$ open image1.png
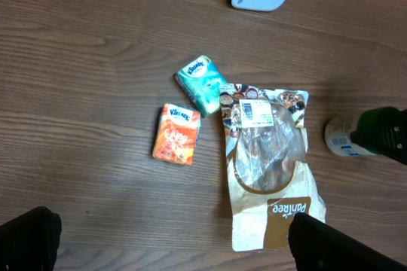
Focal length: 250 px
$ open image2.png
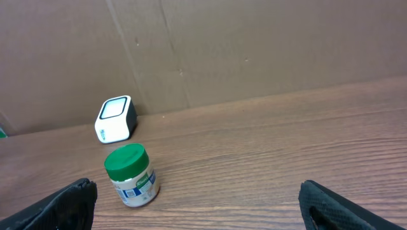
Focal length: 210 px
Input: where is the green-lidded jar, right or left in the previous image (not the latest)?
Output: Right
